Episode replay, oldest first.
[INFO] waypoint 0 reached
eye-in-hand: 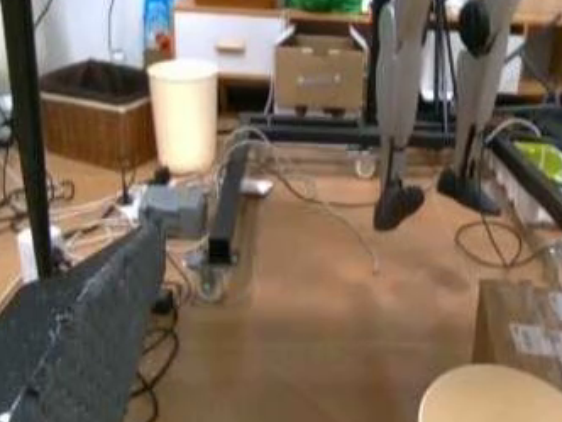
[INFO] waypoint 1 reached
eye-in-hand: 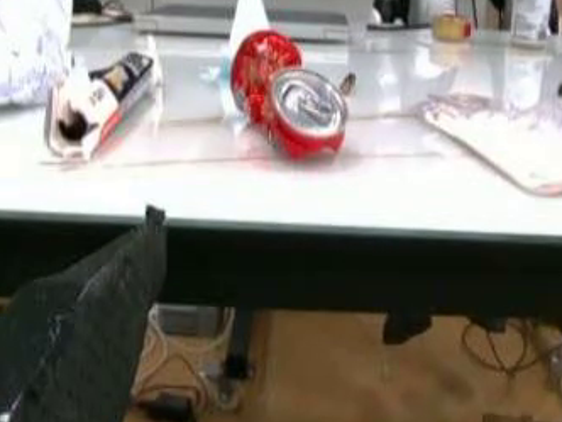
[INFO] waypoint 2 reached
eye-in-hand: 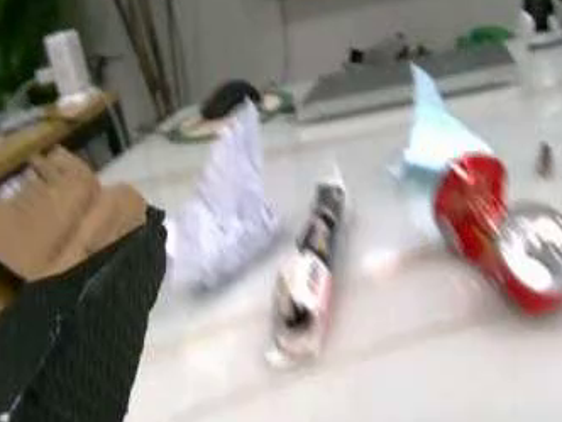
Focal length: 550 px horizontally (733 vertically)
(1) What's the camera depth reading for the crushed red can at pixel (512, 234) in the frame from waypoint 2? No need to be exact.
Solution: I'd say 0.3 m.
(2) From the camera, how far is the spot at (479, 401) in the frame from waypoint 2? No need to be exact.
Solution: Roughly 0.3 m from the viewpoint.
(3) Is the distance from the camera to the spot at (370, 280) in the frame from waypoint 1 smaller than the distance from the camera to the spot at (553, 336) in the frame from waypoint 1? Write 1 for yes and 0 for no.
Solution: 1
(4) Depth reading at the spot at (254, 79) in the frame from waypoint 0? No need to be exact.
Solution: Looks like 2.4 m.
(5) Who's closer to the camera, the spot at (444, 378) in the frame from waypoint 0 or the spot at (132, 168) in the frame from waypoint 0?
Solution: the spot at (444, 378) in the frame from waypoint 0
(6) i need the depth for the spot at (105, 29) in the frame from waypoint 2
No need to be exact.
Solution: Somewhere near 2.9 m.
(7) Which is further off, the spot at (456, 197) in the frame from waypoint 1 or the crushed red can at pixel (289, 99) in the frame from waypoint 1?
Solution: The crushed red can at pixel (289, 99) in the frame from waypoint 1 is further.
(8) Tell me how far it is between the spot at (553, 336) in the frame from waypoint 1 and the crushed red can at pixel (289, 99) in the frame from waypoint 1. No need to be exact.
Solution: Straight line: 1.6 m.
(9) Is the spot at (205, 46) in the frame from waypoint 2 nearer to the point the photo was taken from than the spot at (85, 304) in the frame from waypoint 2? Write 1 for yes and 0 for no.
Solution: 0
